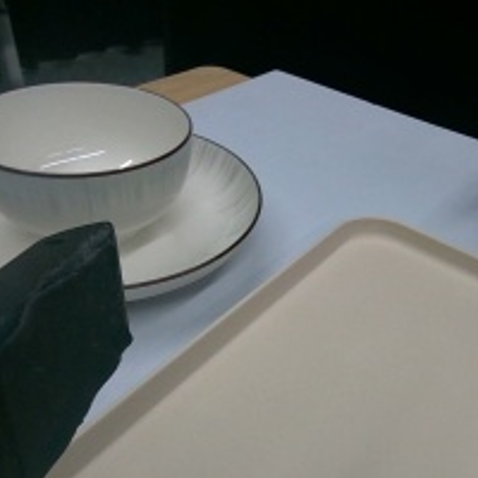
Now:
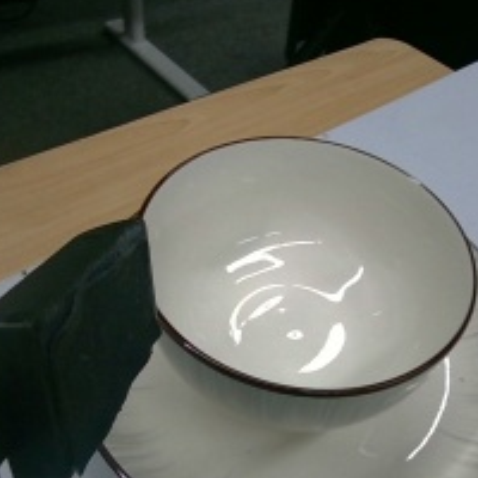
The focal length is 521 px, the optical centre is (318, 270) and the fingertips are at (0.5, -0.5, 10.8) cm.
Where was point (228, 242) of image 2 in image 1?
[38, 156]
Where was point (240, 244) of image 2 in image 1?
[48, 158]
